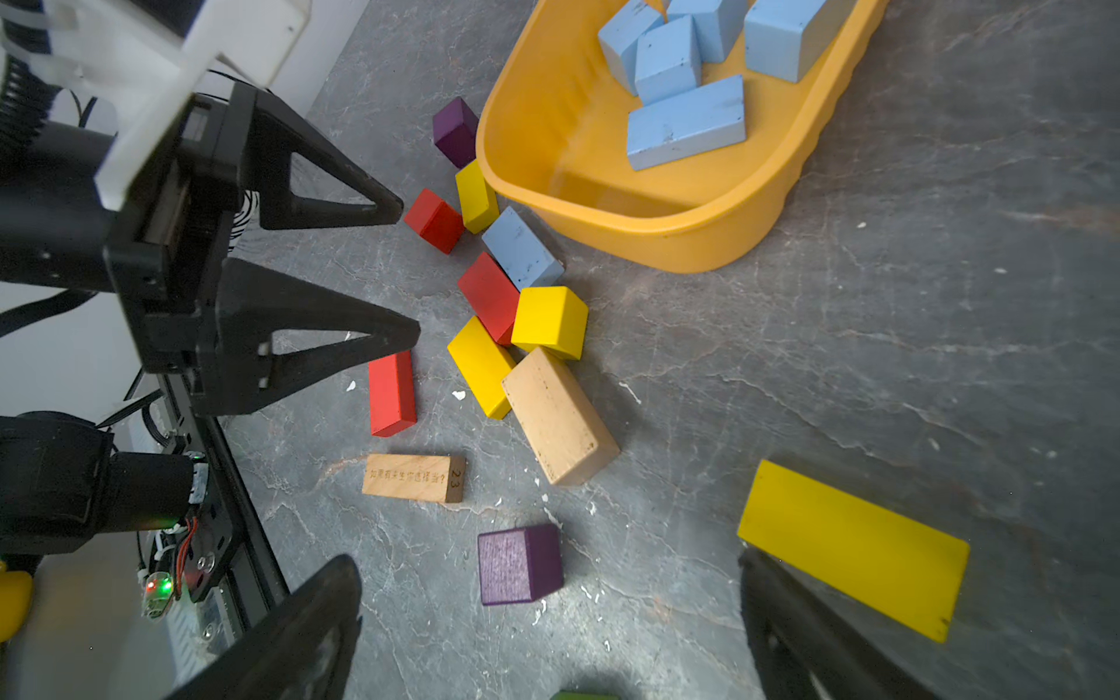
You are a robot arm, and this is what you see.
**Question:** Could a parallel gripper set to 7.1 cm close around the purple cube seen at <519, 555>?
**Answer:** Yes

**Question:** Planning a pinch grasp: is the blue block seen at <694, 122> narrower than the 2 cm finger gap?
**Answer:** No

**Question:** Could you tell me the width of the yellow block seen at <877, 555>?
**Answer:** 2.9 cm

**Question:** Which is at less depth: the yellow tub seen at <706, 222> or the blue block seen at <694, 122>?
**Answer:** The yellow tub

